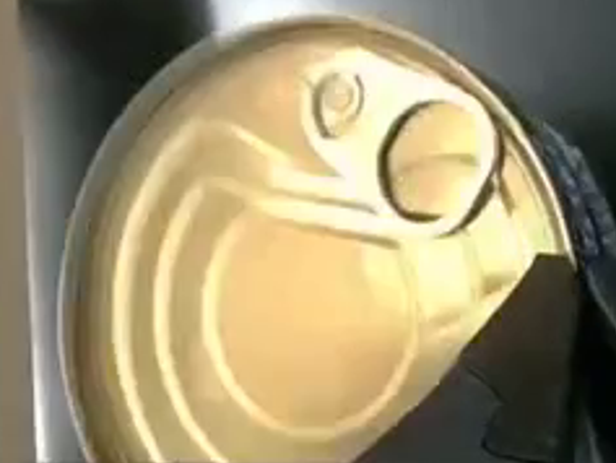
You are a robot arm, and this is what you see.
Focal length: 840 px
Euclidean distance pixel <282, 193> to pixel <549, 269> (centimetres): 4.7
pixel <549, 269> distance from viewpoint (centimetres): 9.6
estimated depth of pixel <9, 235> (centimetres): 27.0
